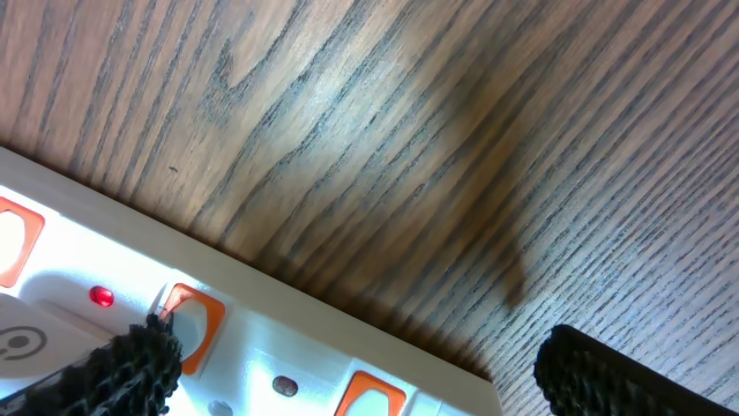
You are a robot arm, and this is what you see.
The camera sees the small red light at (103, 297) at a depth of 3.9 in.
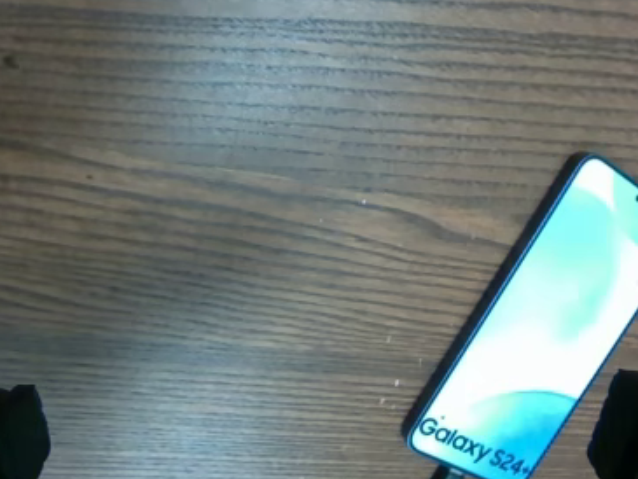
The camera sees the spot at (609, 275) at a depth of 10.5 in.
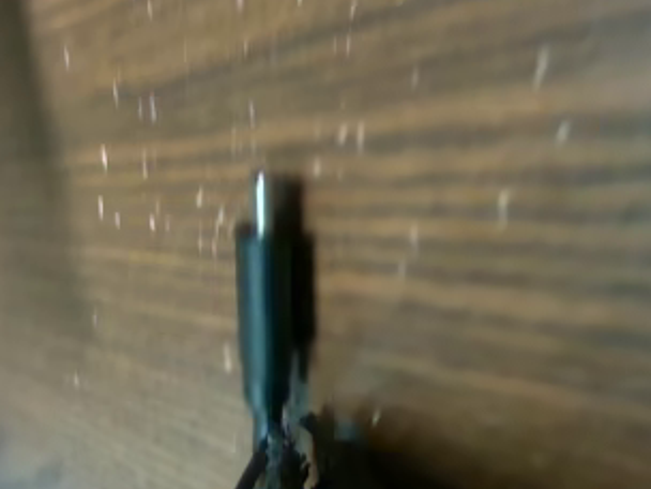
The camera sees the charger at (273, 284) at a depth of 3.8 in.
